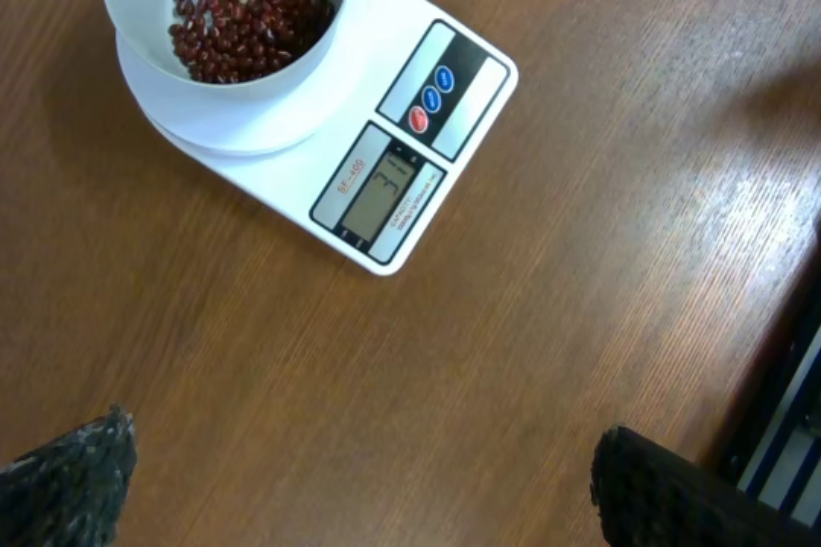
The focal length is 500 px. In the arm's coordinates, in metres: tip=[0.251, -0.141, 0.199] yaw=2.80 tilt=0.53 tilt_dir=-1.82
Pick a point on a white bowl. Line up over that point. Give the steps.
White bowl: at (152, 22)
Spot straight below the gripper: (387, 353)
Error right in the picture ≈ -0.127 m
Error up in the picture ≈ 0.179 m
Picture right, in the arm's axes = (cos(yaw), sin(yaw)) = (cos(2.80), sin(2.80)) = (-0.942, 0.335)
Picture up, in the arm's axes = (-sin(yaw), cos(yaw)) = (-0.335, -0.942)
Move = error right × picture right + error up × picture up = -0.127 × (-0.942, 0.335) + 0.179 × (-0.335, -0.942) = (0.060, -0.211) m
Goal = tip + move = (0.251, -0.141) + (0.060, -0.211) = (0.311, -0.352) m
Distance to move = √(0.060² + (-0.211)²) = 0.219 m
Lined up before moving (within 0.02 m)? 0.219 ≥ 0.02, so no
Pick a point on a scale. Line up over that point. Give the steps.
Scale: at (348, 151)
Spot straight below the gripper: (387, 353)
Error right in the picture ≈ -0.024 m
Error up in the picture ≈ 0.118 m
Picture right, in the arm's axes = (cos(yaw), sin(yaw)) = (cos(2.80), sin(2.80)) = (-0.942, 0.335)
Picture up, in the arm's axes = (-sin(yaw), cos(yaw)) = (-0.335, -0.942)
Move = error right × picture right + error up × picture up = -0.024 × (-0.942, 0.335) + 0.118 × (-0.335, -0.942) = (-0.017, -0.119) m
Goal = tip + move = (0.251, -0.141) + (-0.017, -0.119) = (0.234, -0.260) m
Distance to move = √((-0.017)² + (-0.119)²) = 0.120 m
Lined up before moving (within 0.02 m)? 0.120 ≥ 0.02, so no
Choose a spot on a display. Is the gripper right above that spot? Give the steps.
Display: at (382, 192)
Spot straight below the gripper: (387, 353)
Error right in the picture ≈ -0.004 m
Error up in the picture ≈ 0.095 m
Picture right, in the arm's axes = (cos(yaw), sin(yaw)) = (cos(2.80), sin(2.80)) = (-0.942, 0.335)
Picture up, in the arm's axes = (-sin(yaw), cos(yaw)) = (-0.335, -0.942)
Move = error right × picture right + error up × picture up = -0.004 × (-0.942, 0.335) + 0.095 × (-0.335, -0.942) = (-0.028, -0.091) m
Goal = tip + move = (0.251, -0.141) + (-0.028, -0.091) = (0.223, -0.232) m
Distance to move = √((-0.028)² + (-0.091)²) = 0.095 m
Lined up (within 0.02 m)? 0.095 ≥ 0.02, so no
